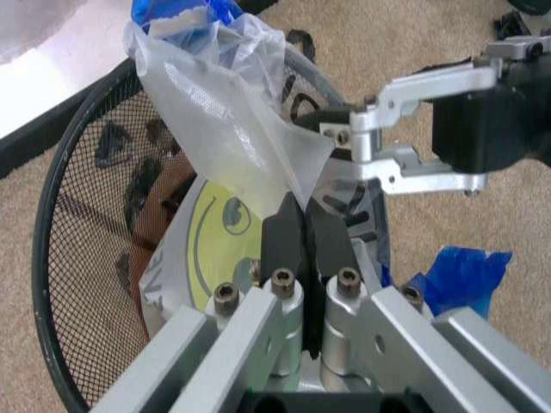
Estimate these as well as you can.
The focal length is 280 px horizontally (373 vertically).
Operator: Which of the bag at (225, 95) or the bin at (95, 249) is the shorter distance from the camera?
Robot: The bag is nearer the lens.
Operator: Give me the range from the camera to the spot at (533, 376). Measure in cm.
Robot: Approximately 6.1 centimeters.
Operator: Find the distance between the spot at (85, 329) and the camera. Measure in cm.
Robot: Looks like 40.1 centimeters.
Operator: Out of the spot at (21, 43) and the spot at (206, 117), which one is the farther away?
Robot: The spot at (21, 43) is the more distant one.
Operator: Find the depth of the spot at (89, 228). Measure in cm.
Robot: Close to 42.7 centimeters.
